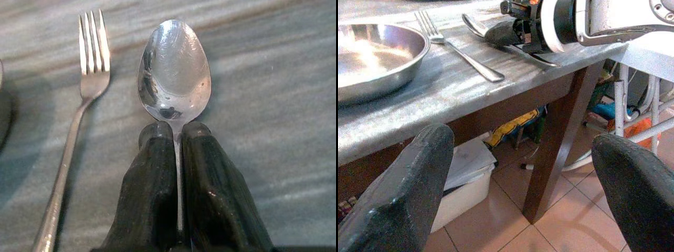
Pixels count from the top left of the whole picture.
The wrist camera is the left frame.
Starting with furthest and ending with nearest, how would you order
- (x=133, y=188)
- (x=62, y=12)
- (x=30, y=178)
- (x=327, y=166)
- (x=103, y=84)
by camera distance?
(x=62, y=12)
(x=103, y=84)
(x=30, y=178)
(x=327, y=166)
(x=133, y=188)

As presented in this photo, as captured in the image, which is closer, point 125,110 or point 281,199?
point 281,199

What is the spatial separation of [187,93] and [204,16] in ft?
0.274

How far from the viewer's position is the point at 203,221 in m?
0.065

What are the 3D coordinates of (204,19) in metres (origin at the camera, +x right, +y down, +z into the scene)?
(0.028, -0.079, 0.164)

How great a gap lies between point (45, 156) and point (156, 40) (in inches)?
3.60

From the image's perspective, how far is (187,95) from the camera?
11.9cm

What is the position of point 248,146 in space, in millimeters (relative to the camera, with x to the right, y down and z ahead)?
(36, 11, 96)

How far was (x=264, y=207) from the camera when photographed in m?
0.080

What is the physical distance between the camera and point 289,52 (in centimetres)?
12.3

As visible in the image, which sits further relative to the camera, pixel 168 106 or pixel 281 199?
pixel 168 106

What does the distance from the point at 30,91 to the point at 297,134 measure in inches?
6.99

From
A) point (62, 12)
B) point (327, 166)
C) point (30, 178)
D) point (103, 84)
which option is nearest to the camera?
point (327, 166)

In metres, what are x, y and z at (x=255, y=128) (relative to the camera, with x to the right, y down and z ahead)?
(0.041, 0.003, 0.100)

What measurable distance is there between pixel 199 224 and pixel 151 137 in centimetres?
3.8

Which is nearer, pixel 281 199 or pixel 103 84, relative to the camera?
pixel 281 199

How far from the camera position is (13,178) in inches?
4.60

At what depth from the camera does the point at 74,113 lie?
0.135 m

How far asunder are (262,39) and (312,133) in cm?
7.1

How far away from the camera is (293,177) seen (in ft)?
0.277

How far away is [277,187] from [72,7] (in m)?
0.274

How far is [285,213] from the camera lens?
3.07 inches

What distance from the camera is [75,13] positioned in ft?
0.774
